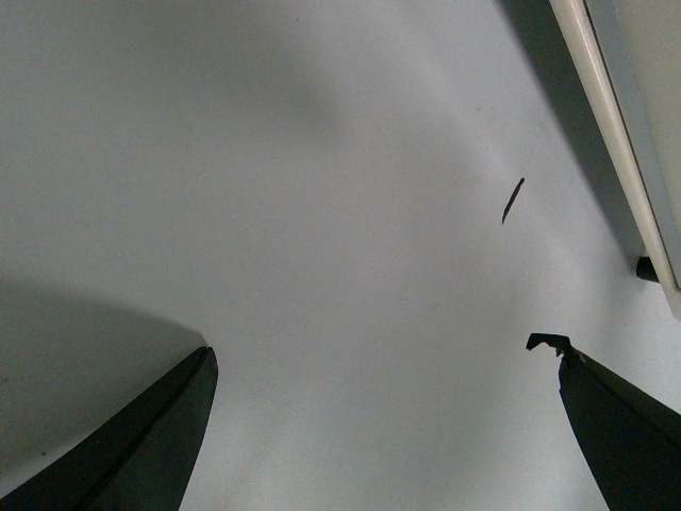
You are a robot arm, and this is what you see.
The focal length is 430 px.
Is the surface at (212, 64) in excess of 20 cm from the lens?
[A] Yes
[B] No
B
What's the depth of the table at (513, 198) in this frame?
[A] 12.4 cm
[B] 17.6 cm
B
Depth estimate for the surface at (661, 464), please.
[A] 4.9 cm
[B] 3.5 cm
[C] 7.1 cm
C
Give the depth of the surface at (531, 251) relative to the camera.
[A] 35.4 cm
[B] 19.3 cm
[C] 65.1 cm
B
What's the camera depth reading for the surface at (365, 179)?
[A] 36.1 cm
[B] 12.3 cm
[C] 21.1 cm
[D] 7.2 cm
B
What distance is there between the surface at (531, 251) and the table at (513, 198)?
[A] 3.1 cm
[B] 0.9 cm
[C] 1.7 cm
A
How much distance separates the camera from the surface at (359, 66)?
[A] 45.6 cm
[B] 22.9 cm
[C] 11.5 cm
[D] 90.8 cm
C
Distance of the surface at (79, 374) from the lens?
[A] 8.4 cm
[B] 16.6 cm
A
